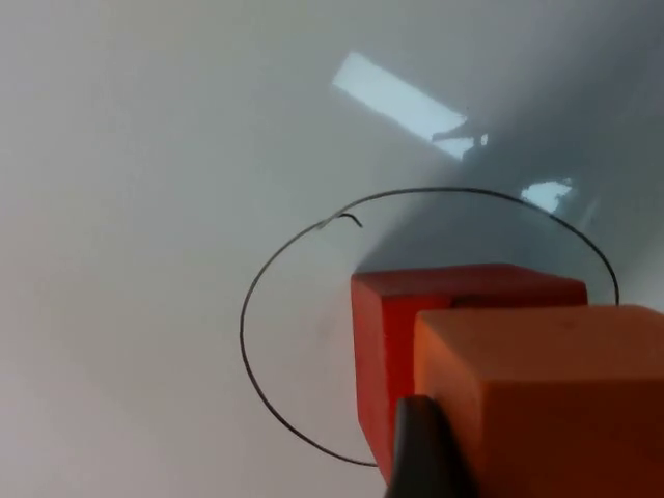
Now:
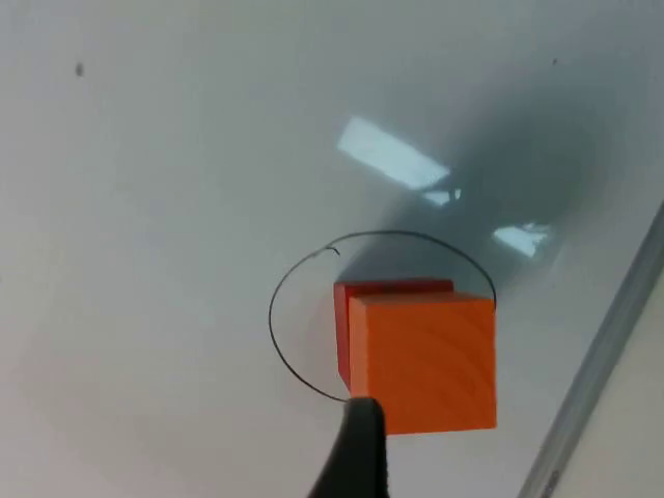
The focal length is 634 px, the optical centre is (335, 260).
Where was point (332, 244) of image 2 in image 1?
[349, 208]
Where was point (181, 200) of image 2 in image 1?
[92, 128]
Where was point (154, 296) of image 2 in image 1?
[49, 290]
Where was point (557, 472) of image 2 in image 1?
out of view
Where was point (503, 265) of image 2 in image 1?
[627, 247]
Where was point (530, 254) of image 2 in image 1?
out of view
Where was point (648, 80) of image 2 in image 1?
out of view
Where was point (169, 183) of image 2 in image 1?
[71, 96]
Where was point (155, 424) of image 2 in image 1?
out of view
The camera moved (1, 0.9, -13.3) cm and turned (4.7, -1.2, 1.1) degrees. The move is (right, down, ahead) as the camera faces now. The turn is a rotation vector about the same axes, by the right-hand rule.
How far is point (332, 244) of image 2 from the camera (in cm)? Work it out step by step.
Same point in image 1: (349, 208)
Lens distortion: small
Without the rotation = (349, 208) rotated by (-4.7, 1.2, -1.1) degrees = (362, 260)
Shift in x = 362 − 332 = 30 px
Pixels from centre = 362 − 335 = 27 px
Depth = (focal length × move right − pixels from centre × move ahead) / shift = (634 × 1 − 27 × (-13.3)) / 30 = (634 − (-359.1)) / 30 = 993.1 / 30 = 33.1 cm
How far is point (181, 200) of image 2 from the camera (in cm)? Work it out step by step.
Same point in image 1: (92, 128)
Lens distortion: small
Without the rotation = (92, 128) rotated by (-4.7, 1.2, -1.1) degrees = (108, 187)
Shift in x = 108 − 181 = -73 px
Pixels from centre = 108 − 335 = -227 px
Depth = (focal length × move right − pixels from centre × move ahead) / shift = (634 × 1 − (-227) × (-13.3)) / (-73) = (634 − 3019.1) / (-73) = -2385.1 / (-73) = 32.7 cm
